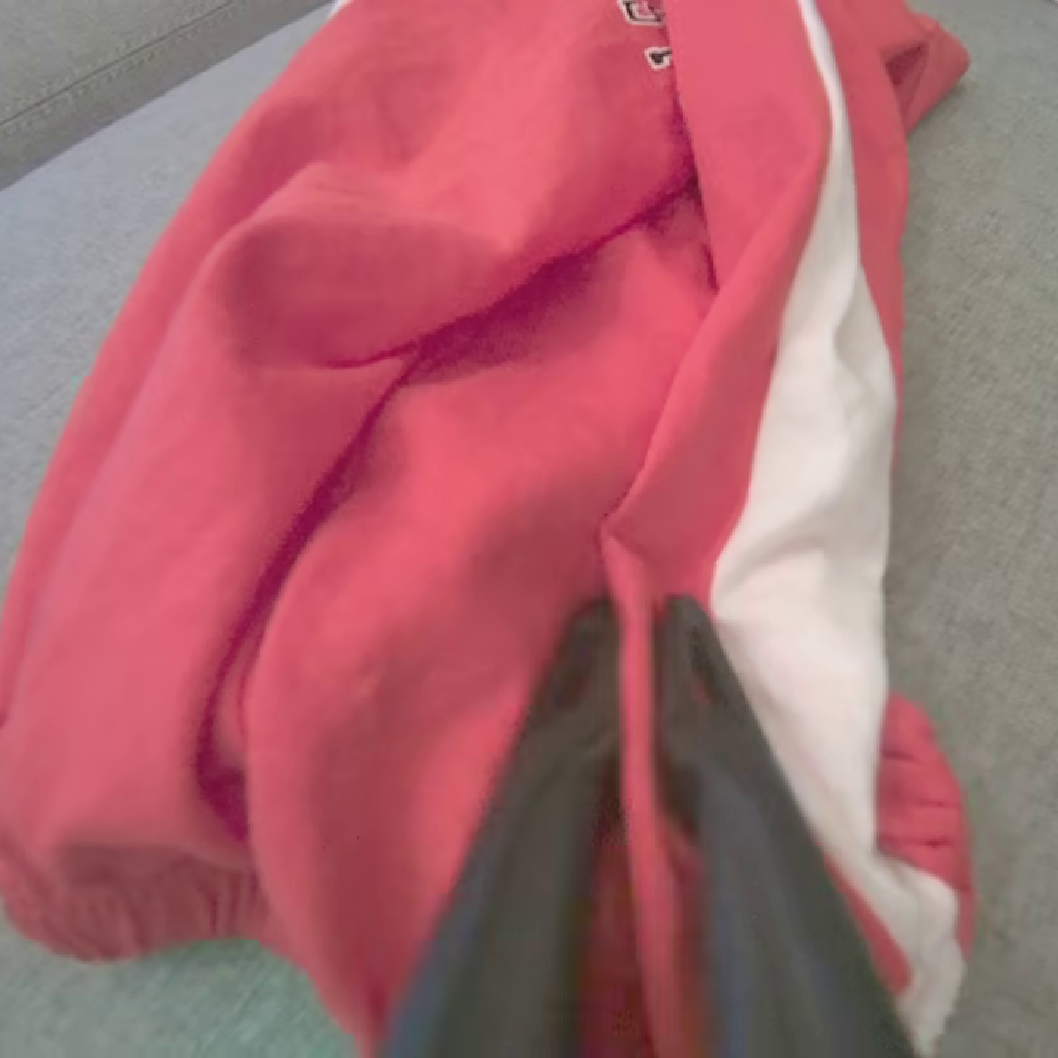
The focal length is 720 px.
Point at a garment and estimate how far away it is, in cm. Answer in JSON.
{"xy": [401, 440], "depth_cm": 10.9}
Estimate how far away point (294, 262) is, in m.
0.105
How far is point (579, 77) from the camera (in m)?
0.136
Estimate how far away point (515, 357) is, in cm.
12.1
